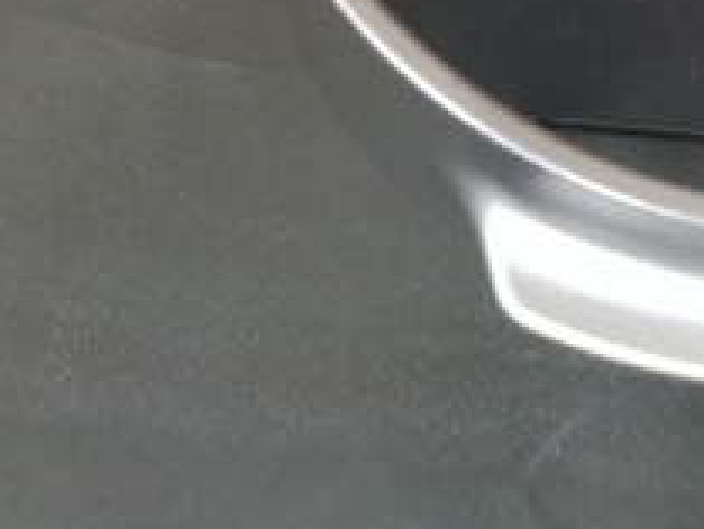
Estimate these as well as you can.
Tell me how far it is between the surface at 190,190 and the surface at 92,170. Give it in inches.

1.4 in

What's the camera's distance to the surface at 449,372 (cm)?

32.9 cm

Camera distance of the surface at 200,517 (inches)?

12.1 in

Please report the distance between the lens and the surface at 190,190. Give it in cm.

37.7 cm

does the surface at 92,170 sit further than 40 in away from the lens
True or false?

false

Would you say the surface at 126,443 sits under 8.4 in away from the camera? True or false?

false

